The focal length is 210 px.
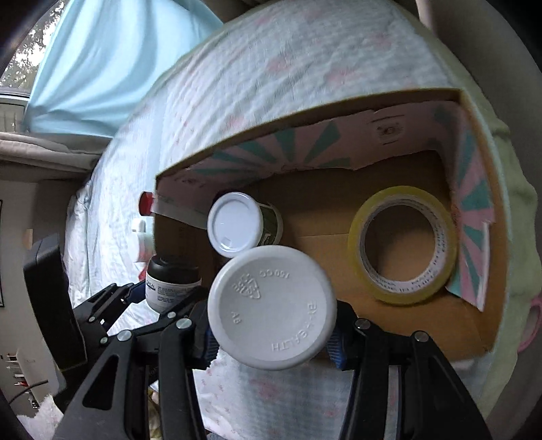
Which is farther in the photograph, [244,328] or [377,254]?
[377,254]

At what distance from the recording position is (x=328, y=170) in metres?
0.21

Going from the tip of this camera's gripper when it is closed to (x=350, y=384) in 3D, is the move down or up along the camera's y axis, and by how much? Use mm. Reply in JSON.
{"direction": "down", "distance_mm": 143}

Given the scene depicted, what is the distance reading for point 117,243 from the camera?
0.55 m

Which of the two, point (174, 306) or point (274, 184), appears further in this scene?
point (274, 184)

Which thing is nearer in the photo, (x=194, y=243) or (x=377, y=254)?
(x=377, y=254)

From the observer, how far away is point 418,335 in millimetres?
63

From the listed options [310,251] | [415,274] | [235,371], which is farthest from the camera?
[235,371]

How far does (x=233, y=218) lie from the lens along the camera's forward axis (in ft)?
0.69

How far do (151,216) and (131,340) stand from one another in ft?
1.26

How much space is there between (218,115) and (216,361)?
1.393 ft

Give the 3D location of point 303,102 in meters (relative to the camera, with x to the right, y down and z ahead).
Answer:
(0.042, -0.168, 0.229)

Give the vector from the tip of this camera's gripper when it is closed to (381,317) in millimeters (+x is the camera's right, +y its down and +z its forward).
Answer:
(87, 32, 8)

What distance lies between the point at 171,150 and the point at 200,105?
0.376ft

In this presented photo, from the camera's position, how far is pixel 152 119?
0.46 m

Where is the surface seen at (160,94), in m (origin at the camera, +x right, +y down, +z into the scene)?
(-0.324, -0.403, 0.442)

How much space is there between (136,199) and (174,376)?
21.67 inches

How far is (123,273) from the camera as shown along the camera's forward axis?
20.21 inches

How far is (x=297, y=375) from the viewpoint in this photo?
0.22 metres

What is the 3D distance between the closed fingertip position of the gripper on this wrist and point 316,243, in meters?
0.10

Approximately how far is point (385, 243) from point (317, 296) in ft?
0.46

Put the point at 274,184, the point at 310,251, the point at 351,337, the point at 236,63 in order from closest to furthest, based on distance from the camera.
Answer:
the point at 351,337 < the point at 310,251 < the point at 274,184 < the point at 236,63

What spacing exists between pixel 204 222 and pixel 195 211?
0.02 meters

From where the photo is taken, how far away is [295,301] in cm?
7.5

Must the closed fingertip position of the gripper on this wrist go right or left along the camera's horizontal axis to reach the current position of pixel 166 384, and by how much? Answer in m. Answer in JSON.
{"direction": "left", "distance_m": 0.035}

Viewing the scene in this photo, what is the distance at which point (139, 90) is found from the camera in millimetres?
699

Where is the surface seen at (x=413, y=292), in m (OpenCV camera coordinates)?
(0.113, 0.049, 0.130)
